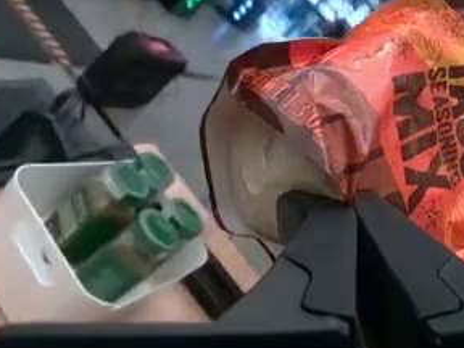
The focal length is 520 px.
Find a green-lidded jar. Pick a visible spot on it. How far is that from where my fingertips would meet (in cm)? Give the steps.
Where the fingertips would meet: at (340, 217), depth ≈ 11.0 cm
Green-lidded jar: at (129, 258), depth ≈ 45.1 cm
Forward = object depth − fingertip depth = 45.1 − 11.0 = 34.1 cm
Right of the fingertips ≈ -15.1 cm
Down from the fingertips ≈ 9.5 cm
Straight-line distance = √(forward² + right² + down²) = √(34.1² + (-15.1)² + 9.5²) = 38.5 cm
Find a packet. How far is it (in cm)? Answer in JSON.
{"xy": [429, 111], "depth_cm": 12.8}
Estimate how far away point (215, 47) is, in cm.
494.0
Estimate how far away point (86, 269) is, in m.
0.459
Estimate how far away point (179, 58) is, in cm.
292.6
